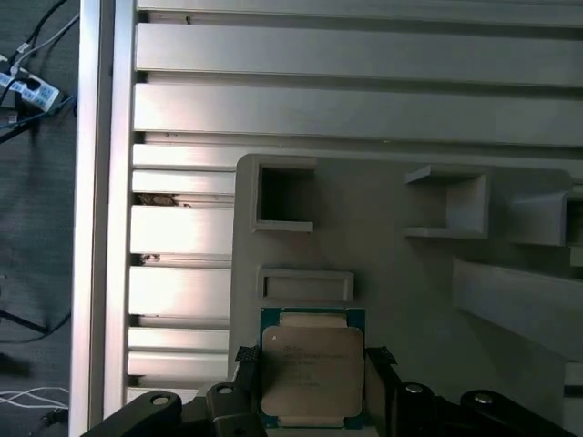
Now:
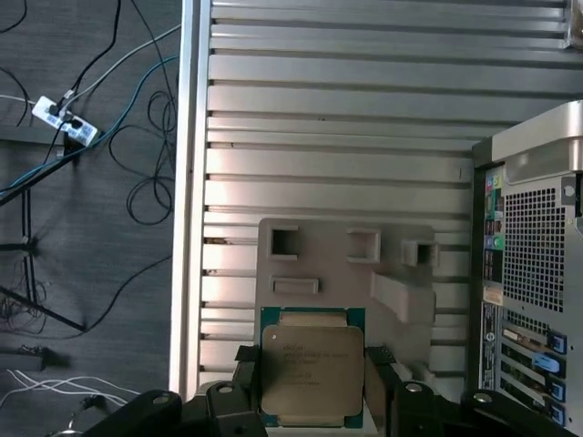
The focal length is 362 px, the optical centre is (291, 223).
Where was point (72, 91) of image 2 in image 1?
[28, 44]
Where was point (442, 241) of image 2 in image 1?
out of view
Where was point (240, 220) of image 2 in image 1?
[200, 161]
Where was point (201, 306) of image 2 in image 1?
[129, 323]
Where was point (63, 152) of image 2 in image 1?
[16, 118]
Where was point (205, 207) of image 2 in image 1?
[135, 134]
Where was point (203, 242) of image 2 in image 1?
[132, 202]
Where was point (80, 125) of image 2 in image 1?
[38, 85]
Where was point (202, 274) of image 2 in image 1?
[131, 262]
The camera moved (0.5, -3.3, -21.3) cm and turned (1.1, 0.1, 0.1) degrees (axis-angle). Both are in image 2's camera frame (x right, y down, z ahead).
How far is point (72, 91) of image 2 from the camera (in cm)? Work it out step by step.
In image 1: (28, 44)
Lens distortion: small
Without the rotation = (28, 44) rotated by (-1.1, -0.1, -0.1) degrees = (29, 53)
Disparity in x = 29 - 72 = -43 px
Pixels from centre = 29 - 291 = -262 px
Depth = (focal length * move right - pixels from centre * move ahead) / disparity = (362 * 0.5 - (-262) * (-21.3)) / (-43) = (181 - 5580.6) / (-43) = -5399.6 / (-43) = 125.6 cm
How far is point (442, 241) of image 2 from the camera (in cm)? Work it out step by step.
In image 1: out of view, so can't triangulate
Depth ≈ 45.1 cm
